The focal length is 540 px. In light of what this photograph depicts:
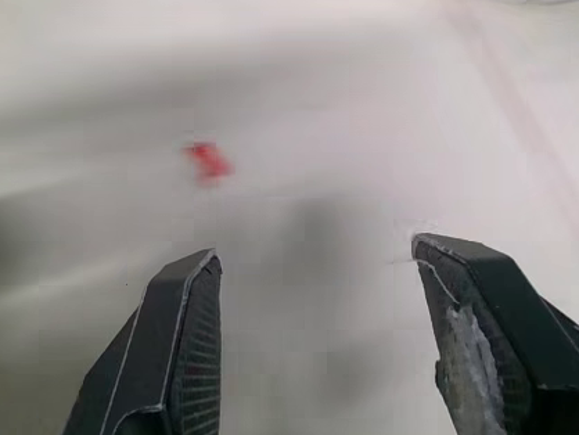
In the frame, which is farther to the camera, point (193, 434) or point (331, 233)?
point (331, 233)

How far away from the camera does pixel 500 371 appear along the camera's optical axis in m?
0.07

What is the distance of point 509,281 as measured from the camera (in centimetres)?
7.6

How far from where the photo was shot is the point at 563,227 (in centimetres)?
22.3

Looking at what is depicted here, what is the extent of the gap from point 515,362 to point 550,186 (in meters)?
0.18

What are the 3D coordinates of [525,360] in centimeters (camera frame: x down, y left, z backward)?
(1.7, -2.8, -6.6)

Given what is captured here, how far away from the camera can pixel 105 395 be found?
2.54 inches

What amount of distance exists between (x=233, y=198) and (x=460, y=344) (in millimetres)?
88

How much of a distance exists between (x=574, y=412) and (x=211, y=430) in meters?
0.05

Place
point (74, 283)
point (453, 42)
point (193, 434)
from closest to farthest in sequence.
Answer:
point (193, 434) → point (74, 283) → point (453, 42)

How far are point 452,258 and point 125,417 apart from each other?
0.05 metres

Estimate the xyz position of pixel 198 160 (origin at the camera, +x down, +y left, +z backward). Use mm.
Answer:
(-16, 26, -154)

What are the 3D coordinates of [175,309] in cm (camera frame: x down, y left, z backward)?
(1.3, 1.6, -7.6)

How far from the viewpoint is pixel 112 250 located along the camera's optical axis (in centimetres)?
13.5

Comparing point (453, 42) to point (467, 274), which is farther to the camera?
point (453, 42)

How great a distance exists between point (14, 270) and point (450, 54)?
18.3 cm

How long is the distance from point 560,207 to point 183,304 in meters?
0.20

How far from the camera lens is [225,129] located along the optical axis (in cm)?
16.2

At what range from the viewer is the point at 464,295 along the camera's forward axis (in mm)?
79

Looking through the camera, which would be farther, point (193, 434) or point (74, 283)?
point (74, 283)

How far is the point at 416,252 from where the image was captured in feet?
0.35

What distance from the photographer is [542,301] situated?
7.2cm

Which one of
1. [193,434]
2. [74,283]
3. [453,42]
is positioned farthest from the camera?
[453,42]
